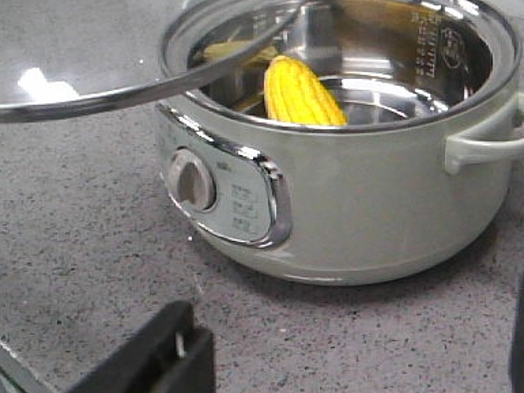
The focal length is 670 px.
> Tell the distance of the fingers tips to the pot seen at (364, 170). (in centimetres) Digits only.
25.0
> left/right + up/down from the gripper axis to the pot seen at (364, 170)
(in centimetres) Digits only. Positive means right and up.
0.5, -6.2
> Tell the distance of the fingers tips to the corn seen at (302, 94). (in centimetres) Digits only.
35.9
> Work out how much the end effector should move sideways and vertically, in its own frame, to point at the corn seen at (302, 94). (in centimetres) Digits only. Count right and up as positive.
-3.5, -4.9
